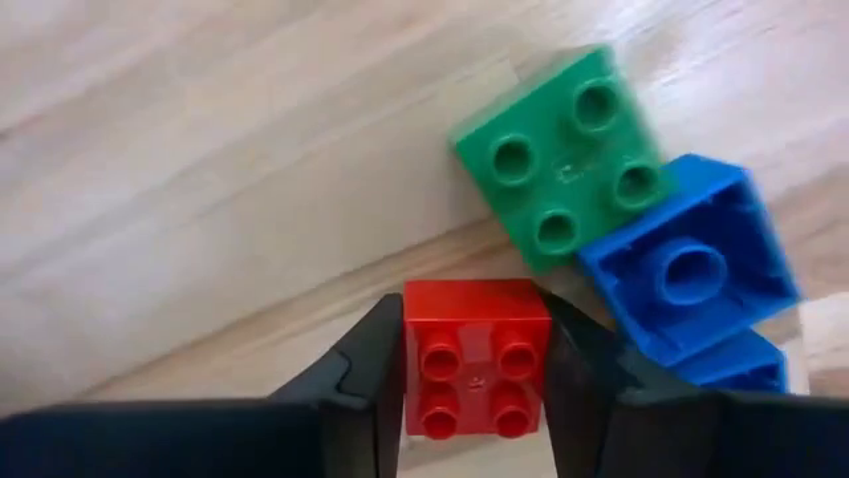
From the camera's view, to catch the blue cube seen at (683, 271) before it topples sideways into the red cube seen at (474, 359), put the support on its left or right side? left
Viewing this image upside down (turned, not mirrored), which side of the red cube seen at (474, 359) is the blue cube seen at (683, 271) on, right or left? left
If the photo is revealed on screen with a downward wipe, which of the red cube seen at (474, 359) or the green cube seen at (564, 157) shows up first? the green cube
